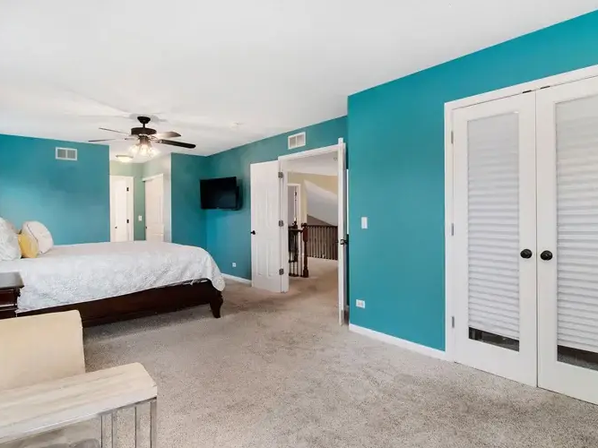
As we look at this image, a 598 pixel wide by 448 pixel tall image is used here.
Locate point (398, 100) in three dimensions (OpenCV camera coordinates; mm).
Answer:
(921, -1135, 3437)

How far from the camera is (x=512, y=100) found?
264 centimetres

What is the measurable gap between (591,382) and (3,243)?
472cm

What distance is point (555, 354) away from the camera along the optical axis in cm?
246

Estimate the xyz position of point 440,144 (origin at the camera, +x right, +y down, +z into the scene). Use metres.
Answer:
(1.19, -0.66, 3.10)

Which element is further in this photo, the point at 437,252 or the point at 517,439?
the point at 437,252

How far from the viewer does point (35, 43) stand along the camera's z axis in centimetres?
284

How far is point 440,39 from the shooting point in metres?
2.67

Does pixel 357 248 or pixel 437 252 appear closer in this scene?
pixel 437 252

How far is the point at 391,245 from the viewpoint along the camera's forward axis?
3534 millimetres

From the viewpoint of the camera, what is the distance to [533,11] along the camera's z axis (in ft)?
7.43

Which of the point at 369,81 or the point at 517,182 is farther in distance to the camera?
the point at 369,81

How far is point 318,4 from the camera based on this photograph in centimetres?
225

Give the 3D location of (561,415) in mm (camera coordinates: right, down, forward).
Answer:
(1578, 1149, 2176)

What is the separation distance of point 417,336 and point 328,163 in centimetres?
510

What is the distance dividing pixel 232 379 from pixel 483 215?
226 cm

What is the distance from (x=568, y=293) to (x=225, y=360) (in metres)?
2.62

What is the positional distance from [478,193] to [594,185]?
754 mm

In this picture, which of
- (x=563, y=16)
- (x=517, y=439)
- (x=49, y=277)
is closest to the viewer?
(x=517, y=439)

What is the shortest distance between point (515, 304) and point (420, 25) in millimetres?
2069

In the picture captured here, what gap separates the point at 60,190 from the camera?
6513 millimetres

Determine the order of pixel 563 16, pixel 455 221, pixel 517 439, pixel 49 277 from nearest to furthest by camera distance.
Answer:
1. pixel 517 439
2. pixel 563 16
3. pixel 455 221
4. pixel 49 277

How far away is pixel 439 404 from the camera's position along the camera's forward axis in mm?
2356
